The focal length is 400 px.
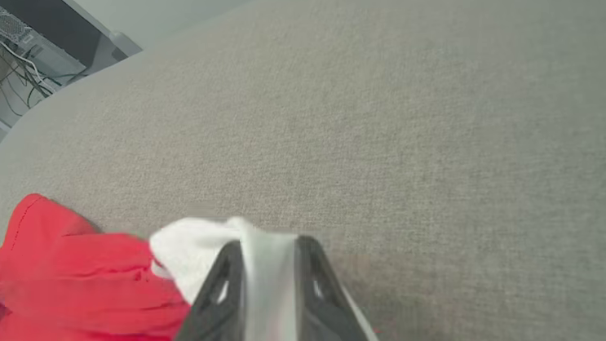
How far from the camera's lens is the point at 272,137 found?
221 millimetres

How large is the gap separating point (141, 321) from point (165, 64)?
244 millimetres

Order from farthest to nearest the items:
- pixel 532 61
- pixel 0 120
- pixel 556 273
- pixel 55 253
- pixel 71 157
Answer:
pixel 0 120
pixel 71 157
pixel 55 253
pixel 532 61
pixel 556 273

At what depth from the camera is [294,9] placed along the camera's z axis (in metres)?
0.274

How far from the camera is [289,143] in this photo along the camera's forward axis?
0.693ft

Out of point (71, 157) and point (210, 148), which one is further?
point (71, 157)

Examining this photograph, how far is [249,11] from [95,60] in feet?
4.759

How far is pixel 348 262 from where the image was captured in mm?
160

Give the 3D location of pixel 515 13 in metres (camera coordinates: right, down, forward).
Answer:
(0.088, -0.065, 0.183)

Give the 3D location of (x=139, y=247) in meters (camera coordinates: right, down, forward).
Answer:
(-0.090, 0.042, 0.211)

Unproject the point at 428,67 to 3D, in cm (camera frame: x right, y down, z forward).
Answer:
(5.5, -4.5, 19.1)

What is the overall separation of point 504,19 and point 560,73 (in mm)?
39

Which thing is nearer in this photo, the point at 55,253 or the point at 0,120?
the point at 55,253

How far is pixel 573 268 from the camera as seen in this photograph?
0.124m

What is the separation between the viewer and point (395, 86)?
0.195 meters

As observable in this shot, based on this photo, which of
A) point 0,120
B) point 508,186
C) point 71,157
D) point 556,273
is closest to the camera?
point 556,273

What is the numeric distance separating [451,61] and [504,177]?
0.063m

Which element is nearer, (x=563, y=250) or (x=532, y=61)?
(x=563, y=250)

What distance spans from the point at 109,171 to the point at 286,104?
16.1cm

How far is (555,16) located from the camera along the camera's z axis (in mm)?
173

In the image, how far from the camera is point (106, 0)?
76.5cm

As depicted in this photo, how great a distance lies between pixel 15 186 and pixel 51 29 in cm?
127.5

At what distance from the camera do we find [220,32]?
0.319 m
